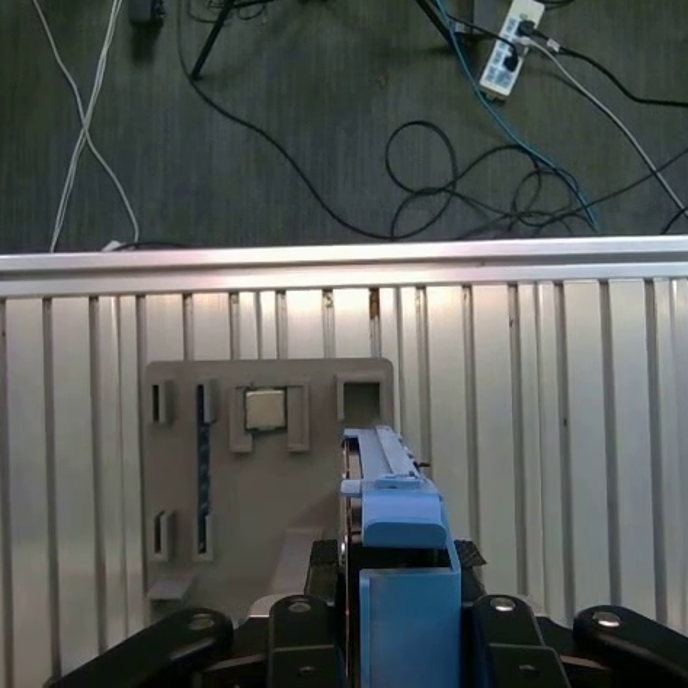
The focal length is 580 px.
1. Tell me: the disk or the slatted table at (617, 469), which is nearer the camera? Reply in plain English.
Between the disk and the slatted table, the one closer to the camera is the disk.
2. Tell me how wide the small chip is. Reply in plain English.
A grasp on the small chip requires a jaw opening of about 33 millimeters.
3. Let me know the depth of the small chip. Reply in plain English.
In camera coordinates, the small chip has a depth of 475 millimeters.
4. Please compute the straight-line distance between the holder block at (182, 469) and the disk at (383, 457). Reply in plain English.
The direct distance between the holder block and the disk works out to 342 millimeters.
